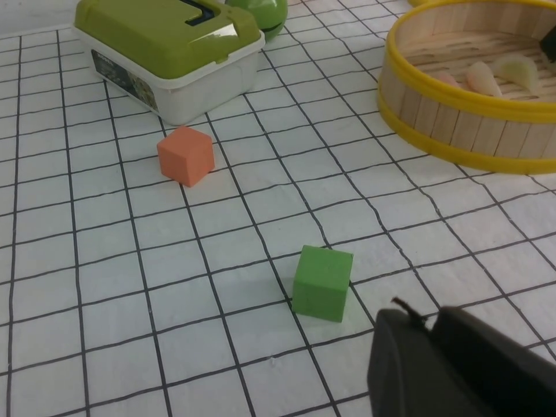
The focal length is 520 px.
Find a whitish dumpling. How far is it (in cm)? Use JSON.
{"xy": [515, 67], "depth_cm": 49.5}
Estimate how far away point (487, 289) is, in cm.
36.6
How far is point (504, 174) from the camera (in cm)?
45.1
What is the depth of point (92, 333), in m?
0.36
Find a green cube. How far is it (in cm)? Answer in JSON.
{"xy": [324, 264], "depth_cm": 34.8}
